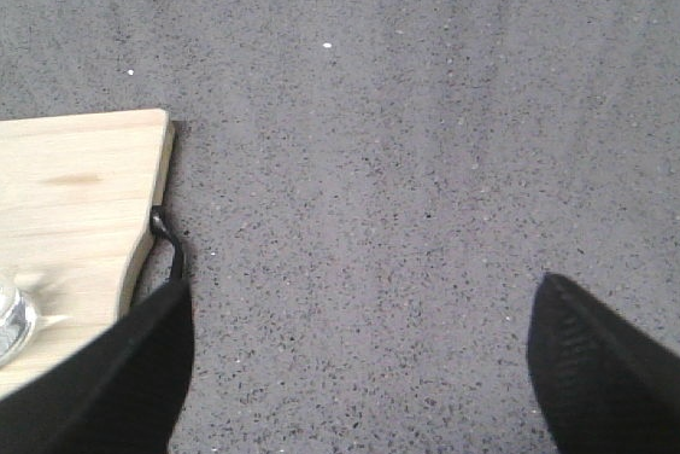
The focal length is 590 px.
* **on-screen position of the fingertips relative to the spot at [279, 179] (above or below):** Below.
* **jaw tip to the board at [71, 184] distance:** 12.1 inches.
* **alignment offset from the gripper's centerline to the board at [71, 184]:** 7.1 inches to the left and 2.8 inches down.
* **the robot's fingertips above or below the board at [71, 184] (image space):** Below.
